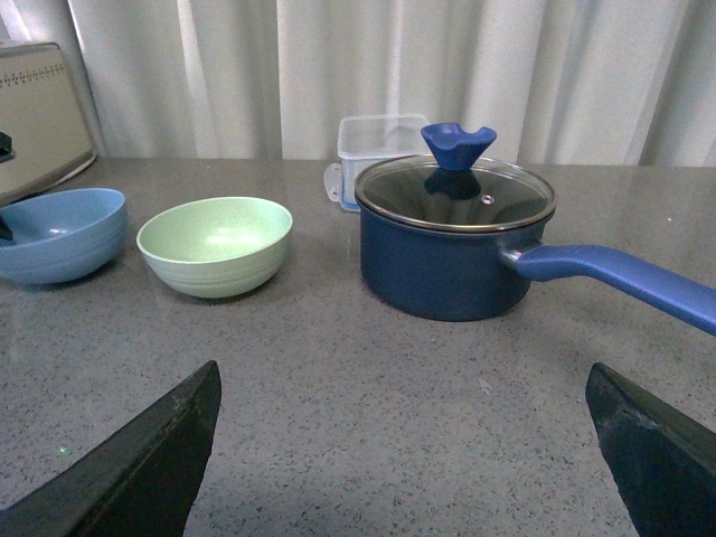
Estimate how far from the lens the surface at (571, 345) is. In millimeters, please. about 345 mm
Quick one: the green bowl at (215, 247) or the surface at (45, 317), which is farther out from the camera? the green bowl at (215, 247)
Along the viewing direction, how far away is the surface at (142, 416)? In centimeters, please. about 7.9 cm
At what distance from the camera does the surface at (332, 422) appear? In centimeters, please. about 28.1 cm
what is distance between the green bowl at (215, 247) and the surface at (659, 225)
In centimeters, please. about 51.9 cm
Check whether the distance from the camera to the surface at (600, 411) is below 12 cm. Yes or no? yes
